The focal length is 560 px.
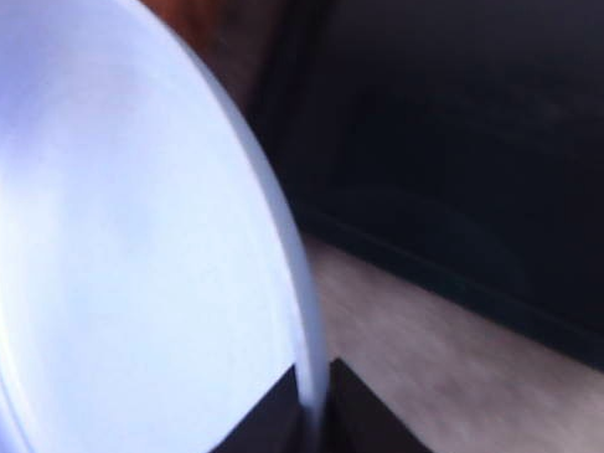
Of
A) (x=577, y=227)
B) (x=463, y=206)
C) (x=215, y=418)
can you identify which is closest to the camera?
(x=215, y=418)

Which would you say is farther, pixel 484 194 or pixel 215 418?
pixel 484 194

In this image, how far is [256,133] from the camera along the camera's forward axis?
0.908 ft

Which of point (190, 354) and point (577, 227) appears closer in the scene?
point (190, 354)

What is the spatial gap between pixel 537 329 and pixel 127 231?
0.471 ft

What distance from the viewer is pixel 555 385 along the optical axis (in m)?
0.20

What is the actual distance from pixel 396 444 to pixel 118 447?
11.5cm

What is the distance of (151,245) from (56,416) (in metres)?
0.09

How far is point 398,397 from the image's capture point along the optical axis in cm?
22.4

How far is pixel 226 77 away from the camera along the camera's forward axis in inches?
11.79

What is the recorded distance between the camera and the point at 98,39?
144 mm

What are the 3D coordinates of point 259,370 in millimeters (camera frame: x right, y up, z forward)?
(-10, -33, 128)

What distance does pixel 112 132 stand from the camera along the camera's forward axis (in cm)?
15.4

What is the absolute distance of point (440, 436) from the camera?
21.3 cm

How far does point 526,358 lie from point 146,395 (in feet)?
0.43

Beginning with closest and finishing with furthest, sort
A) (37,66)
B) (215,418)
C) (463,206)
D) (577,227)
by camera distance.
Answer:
(215,418)
(37,66)
(577,227)
(463,206)

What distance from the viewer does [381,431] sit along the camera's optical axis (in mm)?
86

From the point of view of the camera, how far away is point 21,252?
0.658ft

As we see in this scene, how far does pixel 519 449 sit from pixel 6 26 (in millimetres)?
213

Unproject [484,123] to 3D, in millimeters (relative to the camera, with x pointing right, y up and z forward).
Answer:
(72, 41, 221)

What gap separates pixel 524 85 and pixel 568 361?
0.10 metres

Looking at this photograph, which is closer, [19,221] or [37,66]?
[37,66]

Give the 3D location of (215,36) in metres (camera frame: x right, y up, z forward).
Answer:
(-0.046, 0.101, 0.304)
